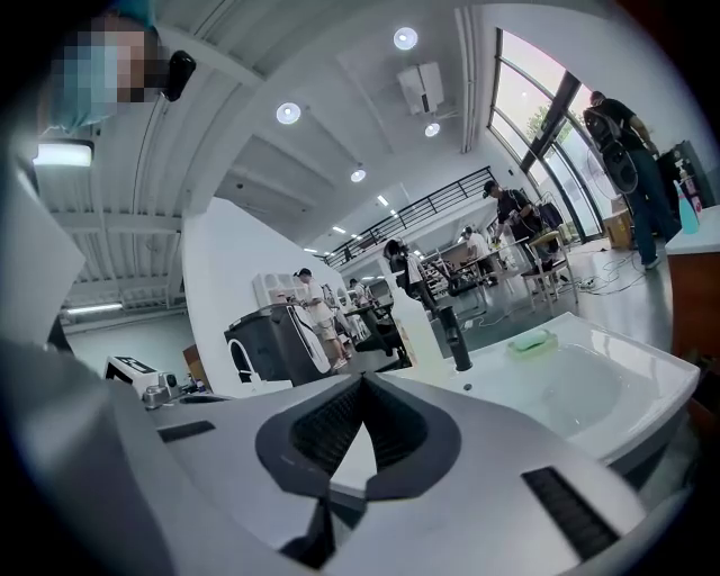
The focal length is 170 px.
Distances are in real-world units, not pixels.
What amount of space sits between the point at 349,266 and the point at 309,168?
4.021 metres

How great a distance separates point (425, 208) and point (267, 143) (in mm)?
5602

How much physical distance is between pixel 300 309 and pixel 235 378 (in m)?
0.943

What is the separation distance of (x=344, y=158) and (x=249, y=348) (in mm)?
6525

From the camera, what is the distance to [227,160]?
103.2cm

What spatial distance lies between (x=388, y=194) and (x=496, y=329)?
6469 millimetres

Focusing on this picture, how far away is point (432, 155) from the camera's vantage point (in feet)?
16.551

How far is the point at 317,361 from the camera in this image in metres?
1.608

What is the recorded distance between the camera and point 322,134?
4112 mm

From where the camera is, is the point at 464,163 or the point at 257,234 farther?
the point at 464,163

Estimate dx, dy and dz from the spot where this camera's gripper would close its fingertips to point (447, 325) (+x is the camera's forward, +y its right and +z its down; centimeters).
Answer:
(30.4, 22.2, 4.1)

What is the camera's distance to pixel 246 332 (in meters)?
1.308

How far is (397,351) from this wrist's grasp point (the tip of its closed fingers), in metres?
1.475

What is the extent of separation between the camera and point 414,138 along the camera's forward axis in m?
4.758

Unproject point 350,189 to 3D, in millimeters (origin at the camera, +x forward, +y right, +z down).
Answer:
(6366, -554, -4106)

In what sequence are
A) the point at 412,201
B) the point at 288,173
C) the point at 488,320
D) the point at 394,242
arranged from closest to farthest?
the point at 394,242, the point at 488,320, the point at 288,173, the point at 412,201

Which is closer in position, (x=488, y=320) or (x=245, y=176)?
(x=488, y=320)

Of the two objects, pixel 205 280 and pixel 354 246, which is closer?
pixel 205 280

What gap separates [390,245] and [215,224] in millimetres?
3012

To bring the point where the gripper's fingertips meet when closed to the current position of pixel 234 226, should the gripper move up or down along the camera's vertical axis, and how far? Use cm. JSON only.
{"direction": "up", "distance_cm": 122.3}

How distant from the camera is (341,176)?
5.890 meters

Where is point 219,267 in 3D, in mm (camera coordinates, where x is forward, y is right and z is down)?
(2127, -2197, -343)

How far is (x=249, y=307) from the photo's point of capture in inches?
94.82

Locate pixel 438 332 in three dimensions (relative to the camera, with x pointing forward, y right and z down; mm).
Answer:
(2278, 1060, 613)

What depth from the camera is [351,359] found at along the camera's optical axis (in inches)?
107.14

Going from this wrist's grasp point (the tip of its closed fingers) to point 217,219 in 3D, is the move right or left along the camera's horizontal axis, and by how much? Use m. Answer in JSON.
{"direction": "left", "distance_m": 2.564}

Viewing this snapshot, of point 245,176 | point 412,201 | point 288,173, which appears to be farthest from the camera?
point 412,201
